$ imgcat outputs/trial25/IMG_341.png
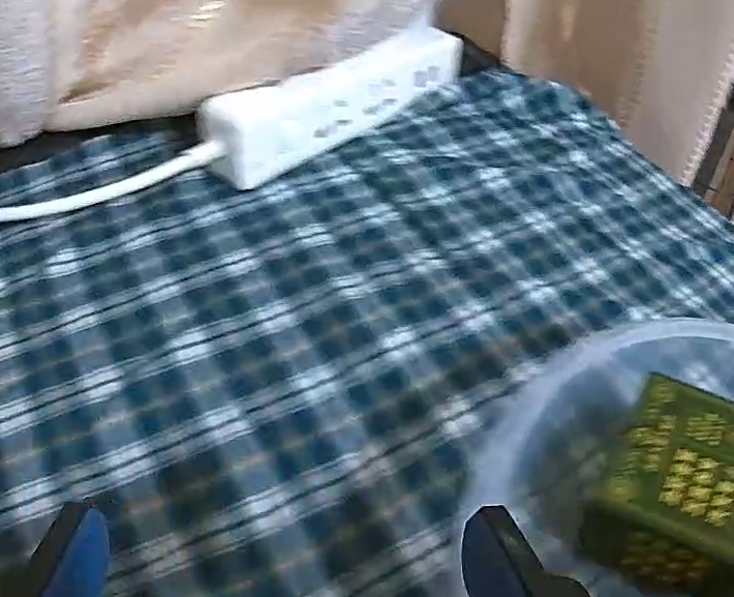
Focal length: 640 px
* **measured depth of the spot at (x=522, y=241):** 12 inches
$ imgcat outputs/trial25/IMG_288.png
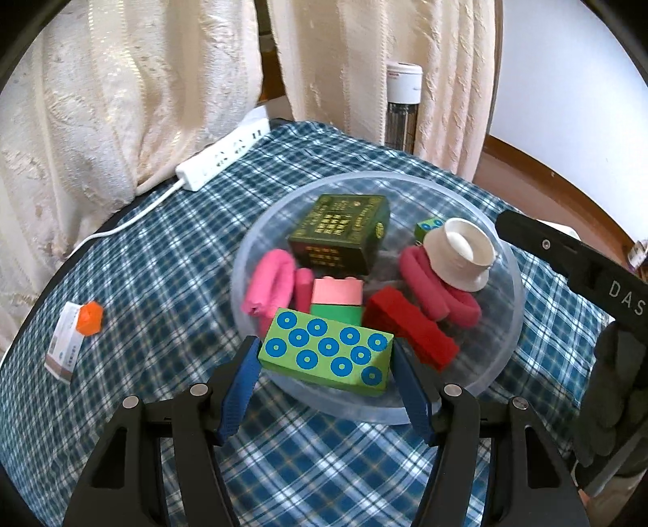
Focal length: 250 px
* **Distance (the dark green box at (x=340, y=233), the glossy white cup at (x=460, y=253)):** 4 inches
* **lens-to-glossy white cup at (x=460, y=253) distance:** 6 inches
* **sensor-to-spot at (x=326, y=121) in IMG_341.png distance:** 14 inches
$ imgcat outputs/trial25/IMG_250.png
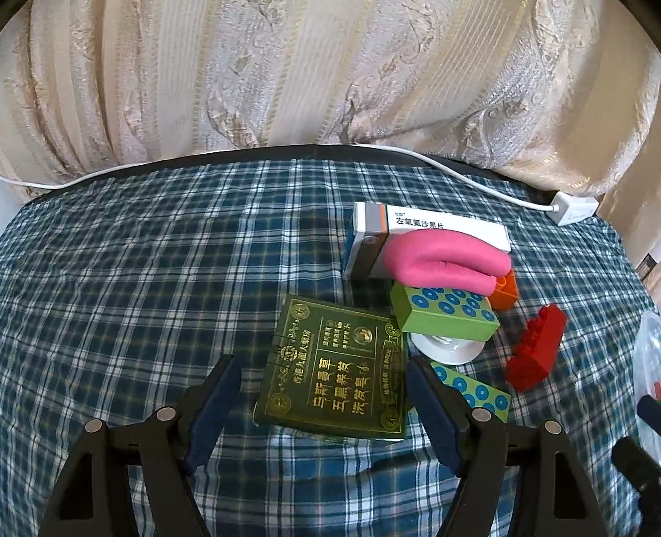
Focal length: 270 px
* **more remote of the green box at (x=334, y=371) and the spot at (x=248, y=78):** the spot at (x=248, y=78)
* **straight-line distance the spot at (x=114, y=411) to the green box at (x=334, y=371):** 5 inches
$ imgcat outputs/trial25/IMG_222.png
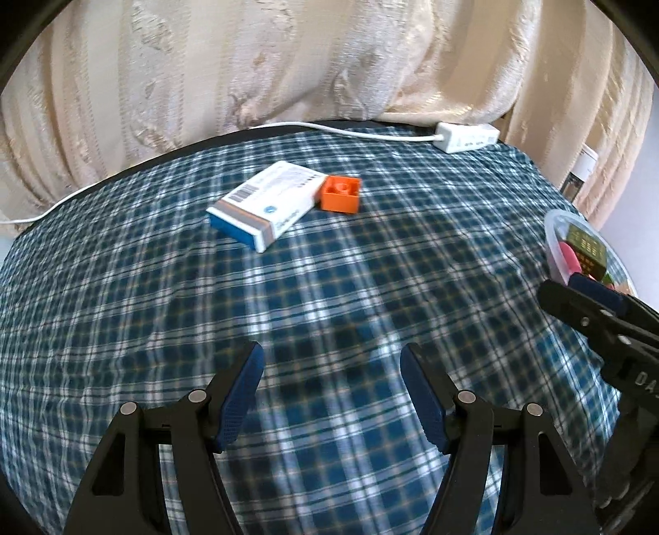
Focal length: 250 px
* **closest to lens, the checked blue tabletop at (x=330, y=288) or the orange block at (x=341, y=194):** the checked blue tabletop
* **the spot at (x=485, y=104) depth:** 10 inches
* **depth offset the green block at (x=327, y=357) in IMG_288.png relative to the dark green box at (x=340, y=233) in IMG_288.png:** -3 inches
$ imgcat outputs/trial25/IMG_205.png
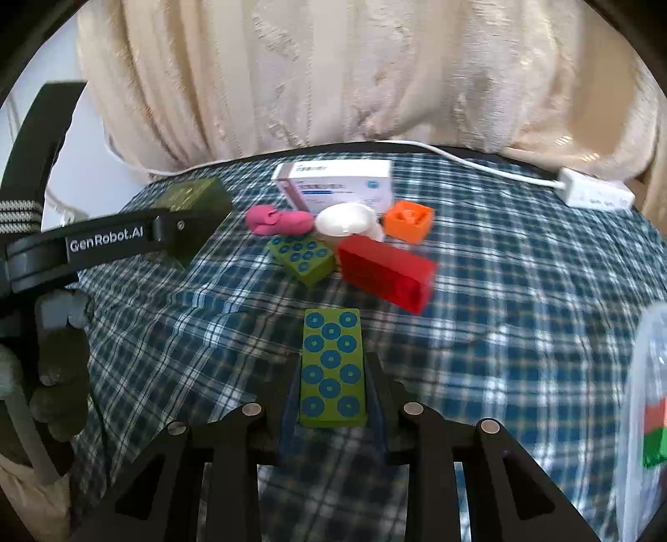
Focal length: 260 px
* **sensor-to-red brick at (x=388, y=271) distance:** 6 inches
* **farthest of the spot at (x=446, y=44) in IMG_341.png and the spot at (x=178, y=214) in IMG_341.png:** the spot at (x=446, y=44) in IMG_341.png
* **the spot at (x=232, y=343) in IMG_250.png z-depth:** 6 inches
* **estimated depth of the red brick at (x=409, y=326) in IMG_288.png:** 6 inches
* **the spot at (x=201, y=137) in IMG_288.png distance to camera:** 11 inches
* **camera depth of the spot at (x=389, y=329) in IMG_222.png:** 6 inches
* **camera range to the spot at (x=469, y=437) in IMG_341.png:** 9 inches
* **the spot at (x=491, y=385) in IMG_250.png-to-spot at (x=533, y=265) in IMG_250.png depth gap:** 3 inches
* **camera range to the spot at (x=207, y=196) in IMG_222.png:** 9 inches
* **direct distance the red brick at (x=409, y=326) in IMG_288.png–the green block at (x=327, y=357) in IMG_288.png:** 2 inches
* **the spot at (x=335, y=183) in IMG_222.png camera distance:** 9 inches
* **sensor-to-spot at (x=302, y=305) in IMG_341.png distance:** 11 inches
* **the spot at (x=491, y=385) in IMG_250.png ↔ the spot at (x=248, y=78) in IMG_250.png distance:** 15 inches
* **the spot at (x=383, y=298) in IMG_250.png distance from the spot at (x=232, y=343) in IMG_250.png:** 4 inches
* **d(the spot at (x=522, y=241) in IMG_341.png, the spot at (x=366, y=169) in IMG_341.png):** 4 inches
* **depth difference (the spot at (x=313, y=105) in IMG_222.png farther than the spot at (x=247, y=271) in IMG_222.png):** 6 inches
